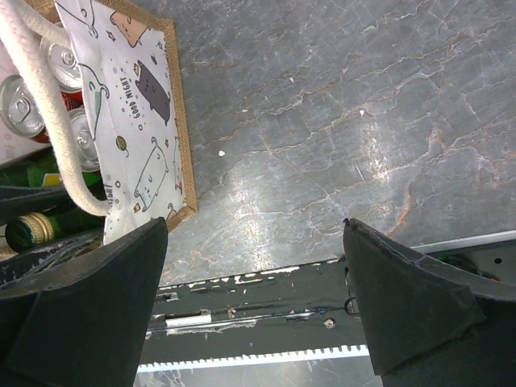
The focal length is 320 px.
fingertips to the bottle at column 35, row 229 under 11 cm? Nope
